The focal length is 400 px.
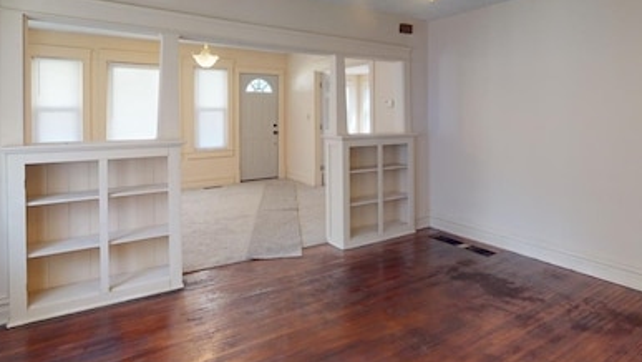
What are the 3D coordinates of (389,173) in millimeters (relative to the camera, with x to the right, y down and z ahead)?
(868, -114, 5036)

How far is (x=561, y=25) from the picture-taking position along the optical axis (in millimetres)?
3543

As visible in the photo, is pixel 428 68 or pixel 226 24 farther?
pixel 428 68

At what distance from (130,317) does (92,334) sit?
0.26m

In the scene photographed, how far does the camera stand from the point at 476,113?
4418mm

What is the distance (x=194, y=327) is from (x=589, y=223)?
3376 mm

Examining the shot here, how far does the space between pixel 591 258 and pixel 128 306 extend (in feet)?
12.6

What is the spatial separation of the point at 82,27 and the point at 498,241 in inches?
169

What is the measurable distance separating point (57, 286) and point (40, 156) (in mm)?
1047

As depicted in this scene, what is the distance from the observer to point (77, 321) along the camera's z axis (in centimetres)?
287

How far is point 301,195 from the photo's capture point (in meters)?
7.10

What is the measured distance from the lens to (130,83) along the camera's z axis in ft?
20.6

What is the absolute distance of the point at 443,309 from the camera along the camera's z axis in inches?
116

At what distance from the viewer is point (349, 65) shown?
6.09m

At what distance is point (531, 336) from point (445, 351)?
2.02 ft

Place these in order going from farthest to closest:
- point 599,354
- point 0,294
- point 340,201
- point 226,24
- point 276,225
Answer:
point 276,225
point 340,201
point 226,24
point 0,294
point 599,354

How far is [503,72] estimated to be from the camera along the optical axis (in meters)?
4.09

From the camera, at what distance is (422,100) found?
16.1 feet

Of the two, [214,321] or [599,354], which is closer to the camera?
[599,354]

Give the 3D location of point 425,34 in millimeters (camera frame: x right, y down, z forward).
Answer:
(1315, -1845, 4843)

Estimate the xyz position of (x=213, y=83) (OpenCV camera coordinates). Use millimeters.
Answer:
(-2047, -1889, 7655)

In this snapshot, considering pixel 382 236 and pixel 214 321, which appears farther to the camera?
pixel 382 236

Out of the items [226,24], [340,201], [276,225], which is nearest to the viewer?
[226,24]
